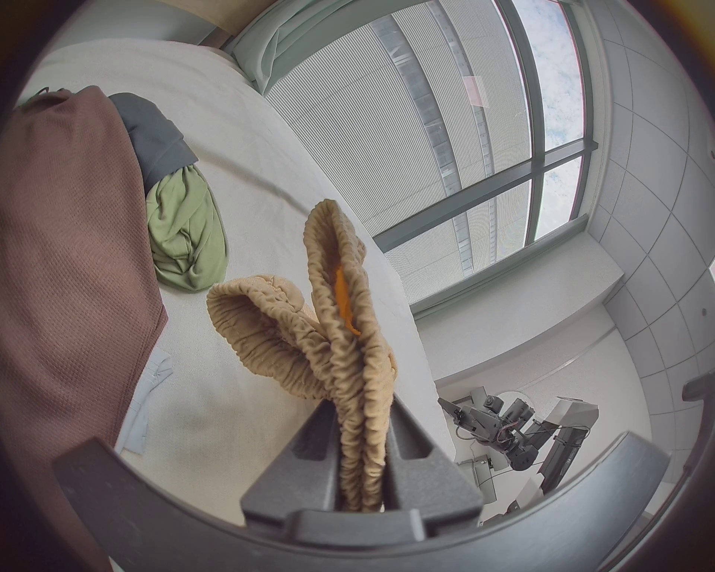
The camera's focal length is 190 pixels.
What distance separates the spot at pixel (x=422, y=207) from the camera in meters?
1.38 meters

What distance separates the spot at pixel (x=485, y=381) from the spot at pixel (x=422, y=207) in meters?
2.20 meters

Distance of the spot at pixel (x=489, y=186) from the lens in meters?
1.21 meters

